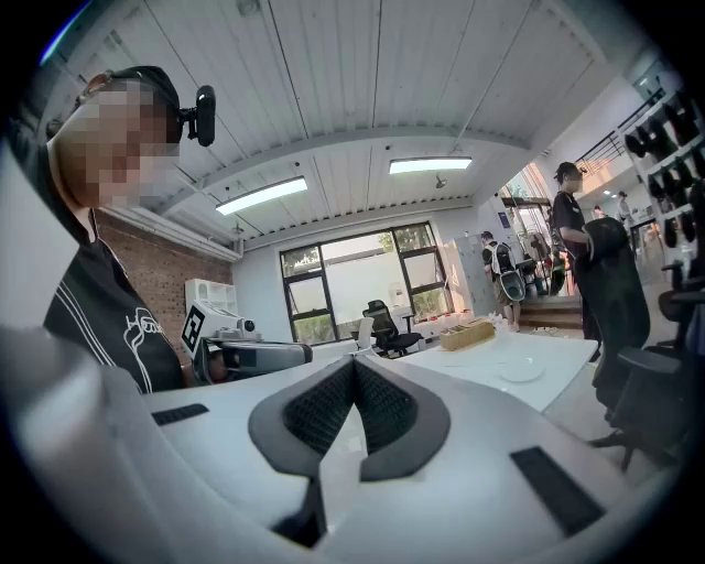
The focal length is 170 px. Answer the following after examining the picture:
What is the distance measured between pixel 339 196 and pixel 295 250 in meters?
1.60

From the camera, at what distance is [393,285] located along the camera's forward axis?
300.7cm

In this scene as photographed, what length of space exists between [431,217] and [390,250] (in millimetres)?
1253

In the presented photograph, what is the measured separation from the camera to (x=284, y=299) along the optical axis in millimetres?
3239

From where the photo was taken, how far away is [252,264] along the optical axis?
3264 mm

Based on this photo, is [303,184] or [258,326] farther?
[258,326]

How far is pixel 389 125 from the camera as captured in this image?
149.8cm

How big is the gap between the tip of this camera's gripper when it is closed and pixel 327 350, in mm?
3289

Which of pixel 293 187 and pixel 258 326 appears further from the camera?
pixel 258 326

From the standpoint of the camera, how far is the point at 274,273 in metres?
3.27

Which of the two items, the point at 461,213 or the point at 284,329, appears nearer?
the point at 284,329

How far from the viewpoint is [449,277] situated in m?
3.35

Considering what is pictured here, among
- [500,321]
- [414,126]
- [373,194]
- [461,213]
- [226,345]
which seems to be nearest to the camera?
[226,345]

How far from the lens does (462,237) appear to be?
2928mm

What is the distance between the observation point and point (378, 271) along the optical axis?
3.55 m

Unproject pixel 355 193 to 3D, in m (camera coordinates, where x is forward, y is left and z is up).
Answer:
(2.733, 0.000, 1.422)

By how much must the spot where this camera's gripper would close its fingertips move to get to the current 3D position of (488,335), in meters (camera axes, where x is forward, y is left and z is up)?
(0.635, -0.743, -0.284)

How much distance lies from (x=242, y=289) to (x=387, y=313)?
300.2 centimetres

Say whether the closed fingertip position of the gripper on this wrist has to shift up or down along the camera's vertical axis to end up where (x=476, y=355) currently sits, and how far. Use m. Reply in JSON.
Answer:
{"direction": "down", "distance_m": 0.320}

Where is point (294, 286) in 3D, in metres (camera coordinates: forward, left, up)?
(3.472, 1.314, -0.270)

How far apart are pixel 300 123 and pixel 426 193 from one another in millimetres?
2742

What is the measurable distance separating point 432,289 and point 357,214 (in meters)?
2.33

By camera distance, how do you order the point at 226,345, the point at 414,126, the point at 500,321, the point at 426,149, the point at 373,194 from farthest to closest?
the point at 373,194, the point at 426,149, the point at 414,126, the point at 500,321, the point at 226,345

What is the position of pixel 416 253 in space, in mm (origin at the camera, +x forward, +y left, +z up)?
(3645, -1409, 472)

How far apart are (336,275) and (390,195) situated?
197.0cm

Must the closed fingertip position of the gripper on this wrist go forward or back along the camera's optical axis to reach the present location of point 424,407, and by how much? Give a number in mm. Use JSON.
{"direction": "back", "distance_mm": 46}

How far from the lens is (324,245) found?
361.3 centimetres
